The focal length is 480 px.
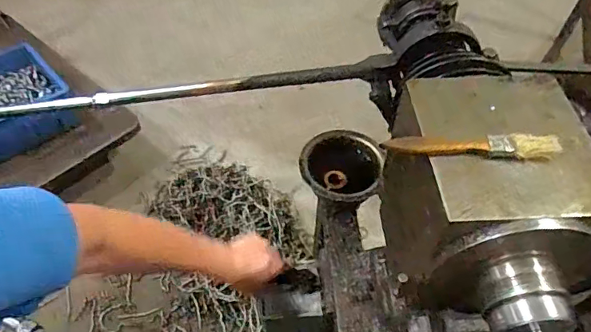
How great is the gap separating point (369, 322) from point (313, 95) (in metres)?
1.440

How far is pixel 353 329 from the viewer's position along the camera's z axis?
0.658 meters

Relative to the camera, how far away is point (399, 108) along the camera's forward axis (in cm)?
54.2

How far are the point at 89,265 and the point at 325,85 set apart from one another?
160.9cm

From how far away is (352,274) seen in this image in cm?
70.5

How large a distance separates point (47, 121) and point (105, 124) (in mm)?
167

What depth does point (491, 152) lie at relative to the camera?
425mm

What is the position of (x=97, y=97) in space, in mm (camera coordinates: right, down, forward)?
(-256, -88, 625)

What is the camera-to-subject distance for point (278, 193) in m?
1.665

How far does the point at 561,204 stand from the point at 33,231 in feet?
1.364

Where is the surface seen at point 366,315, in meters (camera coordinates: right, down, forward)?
(0.098, 0.205, 0.663)

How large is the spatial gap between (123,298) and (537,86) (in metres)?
1.297

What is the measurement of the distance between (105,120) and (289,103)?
2.600ft

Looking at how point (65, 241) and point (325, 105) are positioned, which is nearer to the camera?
point (65, 241)

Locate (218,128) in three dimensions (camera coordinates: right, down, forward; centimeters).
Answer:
(-34.0, -16.5, 214.6)

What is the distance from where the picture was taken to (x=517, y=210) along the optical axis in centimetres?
39.5

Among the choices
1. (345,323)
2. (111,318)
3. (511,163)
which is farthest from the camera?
(111,318)

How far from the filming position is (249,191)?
1.520 metres

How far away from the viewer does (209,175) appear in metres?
1.603

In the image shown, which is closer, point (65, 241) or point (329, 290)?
point (65, 241)

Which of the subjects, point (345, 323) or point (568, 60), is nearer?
point (345, 323)

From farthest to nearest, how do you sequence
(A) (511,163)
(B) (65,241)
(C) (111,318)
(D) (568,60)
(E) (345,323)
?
(D) (568,60) → (C) (111,318) → (E) (345,323) → (A) (511,163) → (B) (65,241)

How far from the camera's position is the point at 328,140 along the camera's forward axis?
31.18 inches
